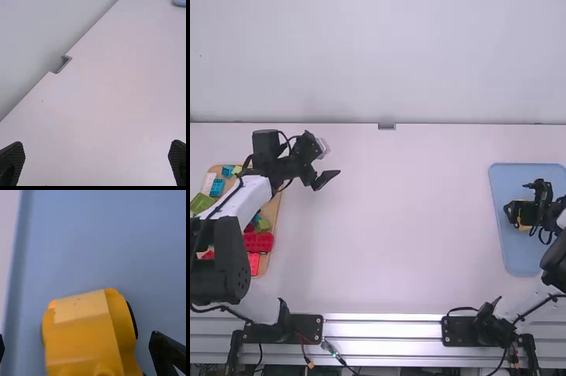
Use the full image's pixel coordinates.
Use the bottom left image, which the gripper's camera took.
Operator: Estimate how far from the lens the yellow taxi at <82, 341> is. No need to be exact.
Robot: 3 inches
